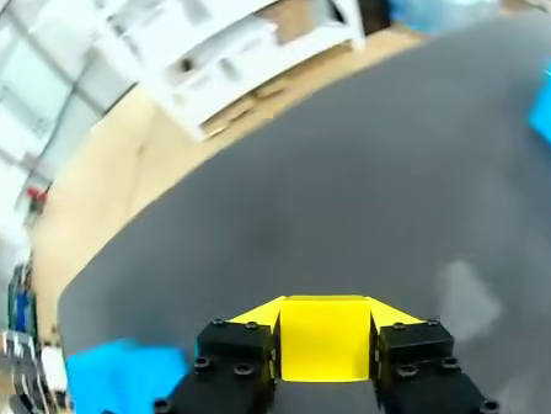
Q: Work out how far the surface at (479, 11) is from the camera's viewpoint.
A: The image puts the surface at (479, 11) at a depth of 78.7 centimetres.
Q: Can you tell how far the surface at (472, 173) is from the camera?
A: The z-distance from the camera to the surface at (472, 173) is 17.0 centimetres.
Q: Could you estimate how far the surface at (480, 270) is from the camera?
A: The surface at (480, 270) has a depth from the camera of 14.2 centimetres.
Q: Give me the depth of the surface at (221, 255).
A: Judging by eye, the surface at (221, 255) is 23.4 centimetres from the camera.
